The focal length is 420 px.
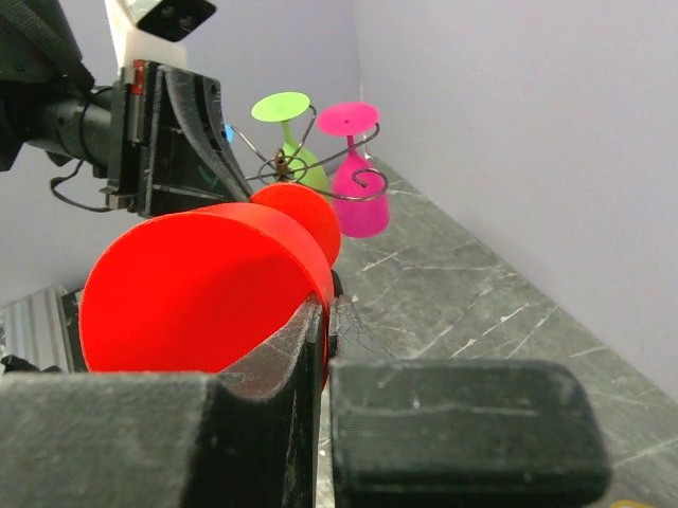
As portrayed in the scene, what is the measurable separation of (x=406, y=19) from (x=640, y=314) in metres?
0.58

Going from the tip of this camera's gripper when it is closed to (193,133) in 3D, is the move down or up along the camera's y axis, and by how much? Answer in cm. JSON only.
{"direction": "up", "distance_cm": 9.1}

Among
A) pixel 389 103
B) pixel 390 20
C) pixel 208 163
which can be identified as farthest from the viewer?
pixel 389 103

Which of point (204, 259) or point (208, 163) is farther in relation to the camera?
point (208, 163)

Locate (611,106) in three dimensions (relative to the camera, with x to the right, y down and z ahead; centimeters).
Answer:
(30.1, -16.5, 46.9)

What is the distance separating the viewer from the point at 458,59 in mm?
638

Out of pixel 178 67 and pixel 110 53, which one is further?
pixel 110 53

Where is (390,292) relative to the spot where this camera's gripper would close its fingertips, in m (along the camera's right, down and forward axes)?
(0.080, 0.057, 0.588)

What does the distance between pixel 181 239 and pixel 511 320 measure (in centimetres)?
63.2

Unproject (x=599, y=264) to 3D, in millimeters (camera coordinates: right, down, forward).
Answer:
(358, 19, 587)

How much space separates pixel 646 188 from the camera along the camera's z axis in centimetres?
47.6

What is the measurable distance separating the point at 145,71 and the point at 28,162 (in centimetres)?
55.8

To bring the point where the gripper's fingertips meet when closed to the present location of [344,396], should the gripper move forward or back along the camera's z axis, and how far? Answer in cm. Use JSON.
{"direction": "back", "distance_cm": 10.7}

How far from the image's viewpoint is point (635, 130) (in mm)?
458

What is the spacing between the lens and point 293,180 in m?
0.48

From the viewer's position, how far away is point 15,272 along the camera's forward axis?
29.58 inches

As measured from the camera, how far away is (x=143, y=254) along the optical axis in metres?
0.15

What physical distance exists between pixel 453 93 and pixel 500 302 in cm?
35.7

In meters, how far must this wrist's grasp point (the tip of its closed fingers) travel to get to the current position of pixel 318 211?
0.14

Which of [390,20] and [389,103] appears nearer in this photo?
[390,20]

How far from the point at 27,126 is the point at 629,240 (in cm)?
63.9

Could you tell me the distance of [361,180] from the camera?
0.55m

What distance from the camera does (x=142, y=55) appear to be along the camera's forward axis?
25.4cm

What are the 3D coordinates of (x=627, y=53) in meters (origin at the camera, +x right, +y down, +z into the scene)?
(0.293, -0.206, 0.429)

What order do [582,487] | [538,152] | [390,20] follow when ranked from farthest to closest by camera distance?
[390,20] > [538,152] > [582,487]

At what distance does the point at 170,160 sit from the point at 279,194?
7.3 centimetres

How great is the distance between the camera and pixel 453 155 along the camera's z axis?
29.74 inches
